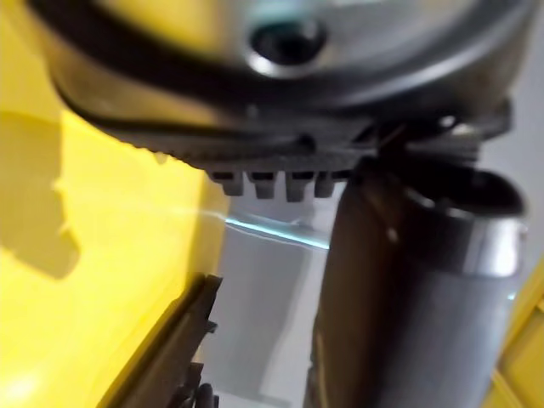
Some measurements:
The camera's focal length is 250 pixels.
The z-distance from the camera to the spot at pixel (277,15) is 1.7 inches.
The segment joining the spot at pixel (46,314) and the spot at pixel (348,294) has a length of 5.5 inches.
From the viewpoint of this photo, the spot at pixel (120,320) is 7.0 inches away.
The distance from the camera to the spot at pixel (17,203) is 3.6 inches.
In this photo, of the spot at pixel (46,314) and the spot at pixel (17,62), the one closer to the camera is the spot at pixel (17,62).
